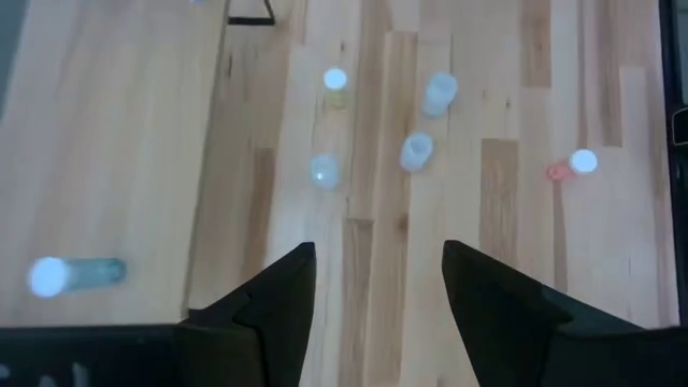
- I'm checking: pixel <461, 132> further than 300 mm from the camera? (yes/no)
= Yes
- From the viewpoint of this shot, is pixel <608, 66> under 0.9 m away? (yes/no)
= Yes
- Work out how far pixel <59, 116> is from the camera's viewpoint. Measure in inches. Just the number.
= 12.5
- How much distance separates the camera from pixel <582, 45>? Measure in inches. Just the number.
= 18.3
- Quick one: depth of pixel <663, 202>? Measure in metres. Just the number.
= 0.426
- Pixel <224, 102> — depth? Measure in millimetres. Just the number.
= 473
